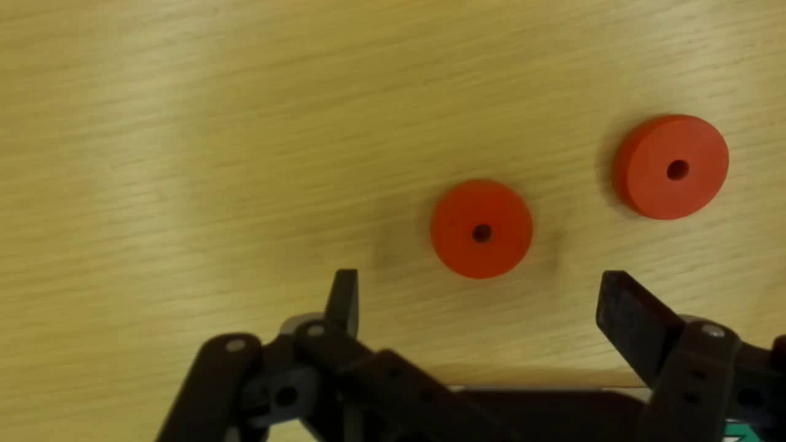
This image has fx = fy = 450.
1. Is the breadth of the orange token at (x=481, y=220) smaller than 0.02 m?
no
